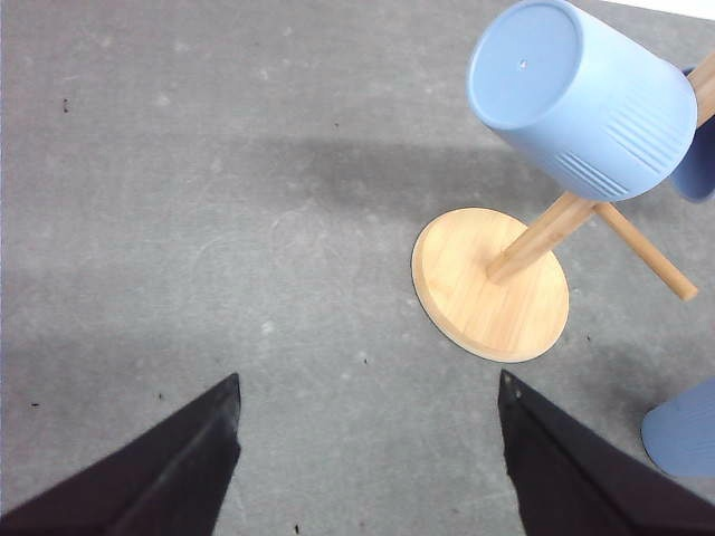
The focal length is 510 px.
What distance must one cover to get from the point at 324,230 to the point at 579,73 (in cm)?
27.9

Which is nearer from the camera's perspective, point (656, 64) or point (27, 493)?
point (656, 64)

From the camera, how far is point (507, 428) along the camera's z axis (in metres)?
0.118

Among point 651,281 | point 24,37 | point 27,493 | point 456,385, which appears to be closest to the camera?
point 27,493

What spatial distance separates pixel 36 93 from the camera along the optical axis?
42.9 cm

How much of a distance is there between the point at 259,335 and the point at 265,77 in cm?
27.8

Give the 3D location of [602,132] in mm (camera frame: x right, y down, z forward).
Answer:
(105, -61, 232)

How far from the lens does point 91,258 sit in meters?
0.376

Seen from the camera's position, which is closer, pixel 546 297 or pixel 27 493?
pixel 27 493

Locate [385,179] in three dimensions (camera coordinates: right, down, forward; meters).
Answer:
(0.014, -0.087, 0.499)

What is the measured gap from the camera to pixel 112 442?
1.059 feet

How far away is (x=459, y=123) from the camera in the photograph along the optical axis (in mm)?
571

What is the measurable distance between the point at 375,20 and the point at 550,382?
1.510 ft

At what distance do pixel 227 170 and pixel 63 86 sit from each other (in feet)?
0.513

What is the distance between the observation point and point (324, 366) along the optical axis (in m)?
0.388

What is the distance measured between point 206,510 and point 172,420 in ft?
0.064

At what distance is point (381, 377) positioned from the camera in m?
0.397

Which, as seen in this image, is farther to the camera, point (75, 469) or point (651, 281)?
point (651, 281)

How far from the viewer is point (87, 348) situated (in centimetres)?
34.6

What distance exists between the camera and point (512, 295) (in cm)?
45.6

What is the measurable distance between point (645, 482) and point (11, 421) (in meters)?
0.357

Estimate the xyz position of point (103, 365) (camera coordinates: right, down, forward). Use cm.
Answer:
(-18.0, 6.6, 34.3)

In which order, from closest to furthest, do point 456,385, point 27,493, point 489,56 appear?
point 489,56 → point 27,493 → point 456,385
